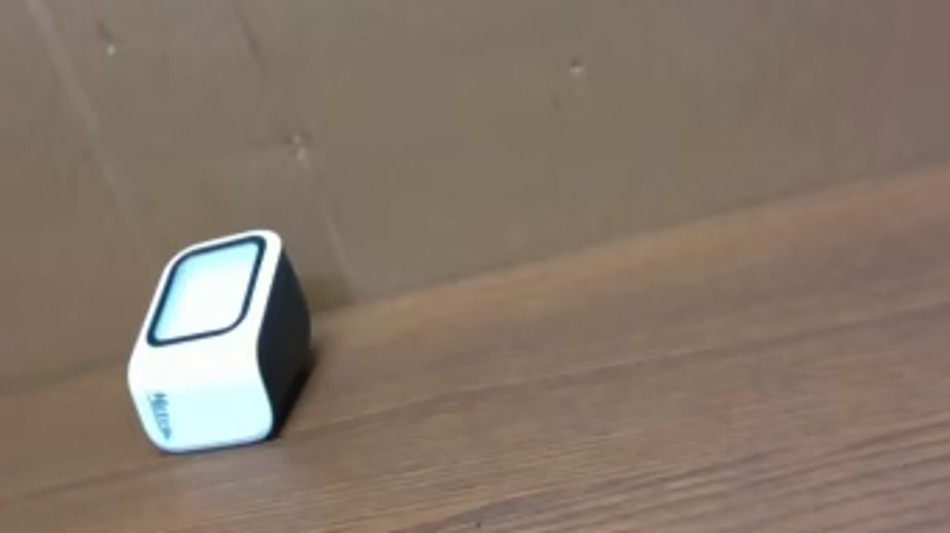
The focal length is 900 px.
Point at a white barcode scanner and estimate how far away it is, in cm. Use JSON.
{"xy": [218, 362], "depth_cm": 51.4}
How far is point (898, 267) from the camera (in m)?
0.46
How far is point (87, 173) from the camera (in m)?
0.66
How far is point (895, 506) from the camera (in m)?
0.33
